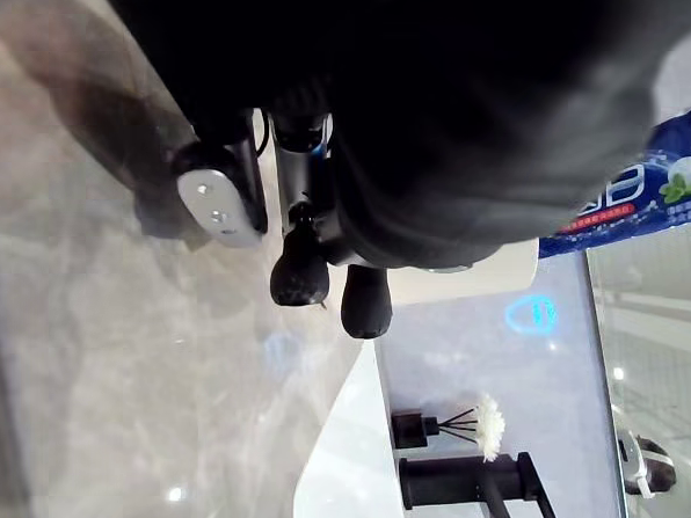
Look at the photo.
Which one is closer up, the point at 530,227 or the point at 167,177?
The point at 530,227
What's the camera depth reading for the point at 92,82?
Around 3.5 inches
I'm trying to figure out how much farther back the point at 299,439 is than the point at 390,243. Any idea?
Around 4.5 inches
